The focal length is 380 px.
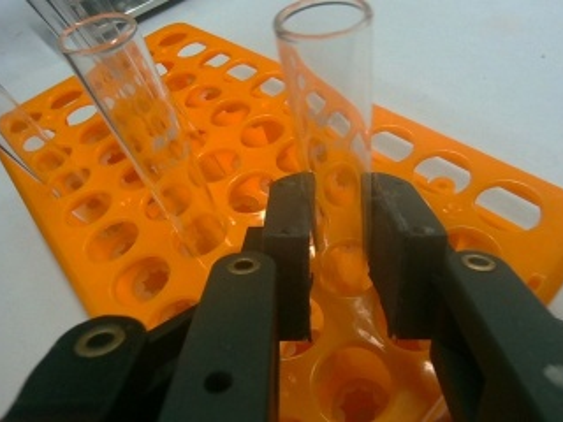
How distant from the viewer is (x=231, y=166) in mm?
149

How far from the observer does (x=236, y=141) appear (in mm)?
152

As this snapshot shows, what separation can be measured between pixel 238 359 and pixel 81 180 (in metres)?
0.137

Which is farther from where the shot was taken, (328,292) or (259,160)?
(259,160)

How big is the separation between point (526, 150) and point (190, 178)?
0.532 feet

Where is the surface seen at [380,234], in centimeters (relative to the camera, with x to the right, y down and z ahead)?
(2.2, 0.5, 8.4)

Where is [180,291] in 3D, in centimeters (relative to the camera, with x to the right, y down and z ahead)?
(-3.0, 2.4, 11.7)

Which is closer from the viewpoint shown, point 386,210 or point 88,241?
point 386,210

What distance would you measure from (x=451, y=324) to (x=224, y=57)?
186 millimetres

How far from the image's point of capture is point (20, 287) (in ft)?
0.640

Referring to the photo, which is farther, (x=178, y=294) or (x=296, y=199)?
(x=178, y=294)

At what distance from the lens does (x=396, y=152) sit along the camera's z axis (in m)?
0.137

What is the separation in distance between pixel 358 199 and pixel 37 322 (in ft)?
0.544

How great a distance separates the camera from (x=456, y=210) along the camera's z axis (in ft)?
0.364

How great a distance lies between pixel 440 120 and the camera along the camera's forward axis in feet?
0.668

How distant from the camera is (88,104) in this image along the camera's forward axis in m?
0.201

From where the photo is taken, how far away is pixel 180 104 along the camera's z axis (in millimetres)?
179

